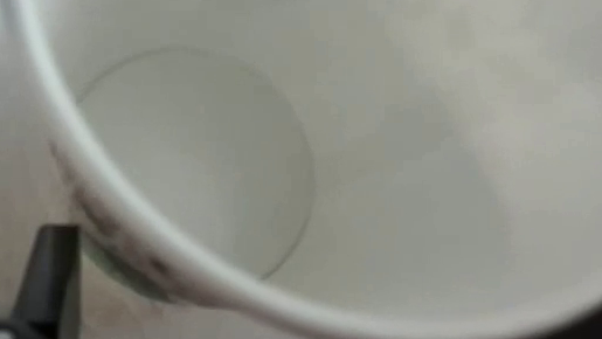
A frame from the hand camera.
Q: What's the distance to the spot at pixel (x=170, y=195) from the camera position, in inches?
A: 7.7 inches.
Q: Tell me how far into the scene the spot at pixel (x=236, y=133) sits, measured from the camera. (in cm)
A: 20.1 centimeters.
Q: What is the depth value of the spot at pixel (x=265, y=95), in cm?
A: 20.4 centimeters.
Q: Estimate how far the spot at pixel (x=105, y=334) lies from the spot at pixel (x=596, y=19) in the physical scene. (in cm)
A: 11.8 centimeters.
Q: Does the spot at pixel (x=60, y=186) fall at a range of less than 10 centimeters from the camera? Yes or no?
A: No.
